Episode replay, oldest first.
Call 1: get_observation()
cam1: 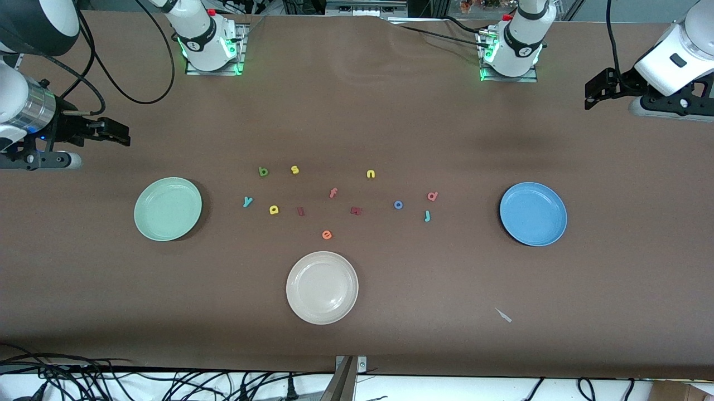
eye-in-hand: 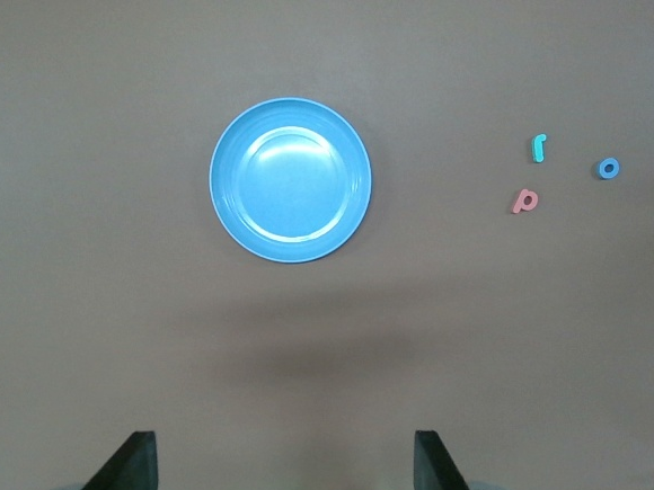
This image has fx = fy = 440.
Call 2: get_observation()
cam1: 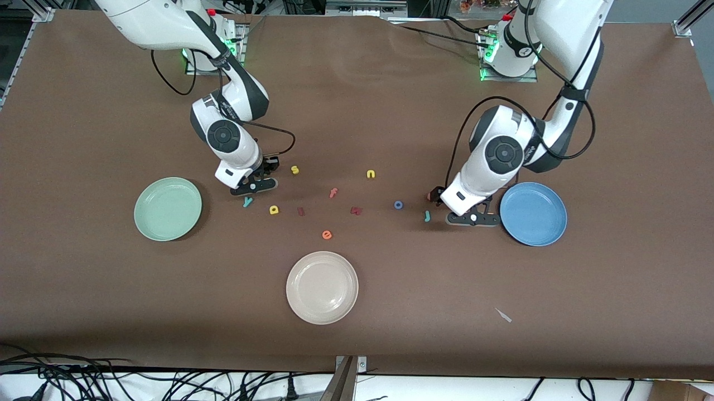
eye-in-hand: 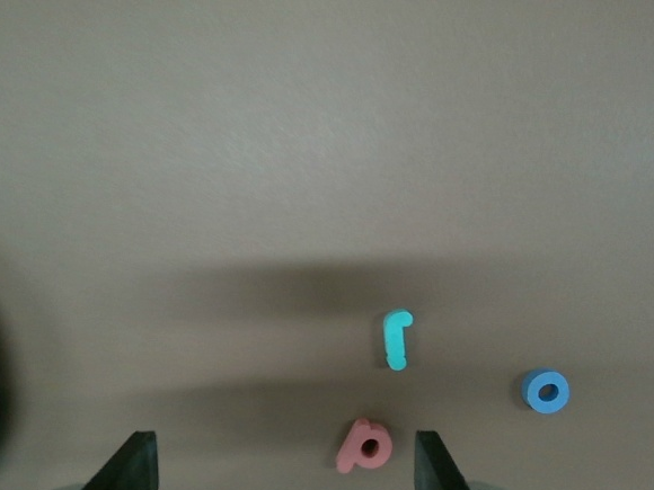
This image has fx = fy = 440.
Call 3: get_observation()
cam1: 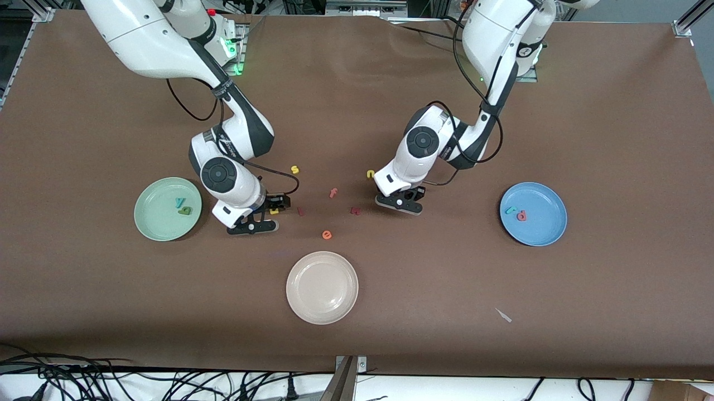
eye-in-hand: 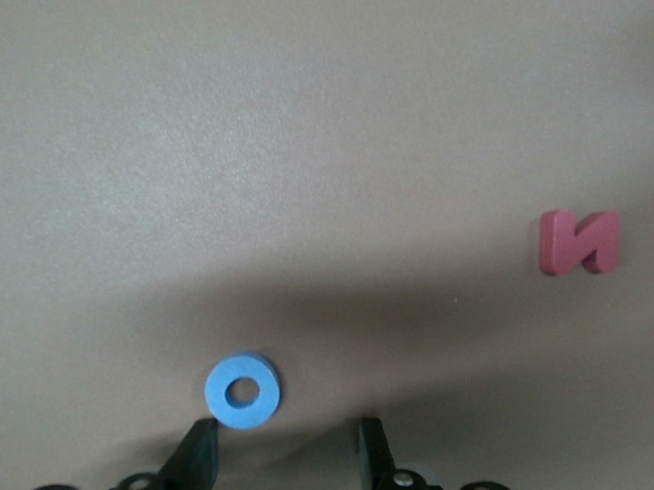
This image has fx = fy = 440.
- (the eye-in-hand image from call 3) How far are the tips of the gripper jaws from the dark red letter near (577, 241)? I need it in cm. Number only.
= 12.8
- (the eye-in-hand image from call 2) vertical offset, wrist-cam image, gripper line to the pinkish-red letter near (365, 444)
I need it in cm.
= 4.5 down
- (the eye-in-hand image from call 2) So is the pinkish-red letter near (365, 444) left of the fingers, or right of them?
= right
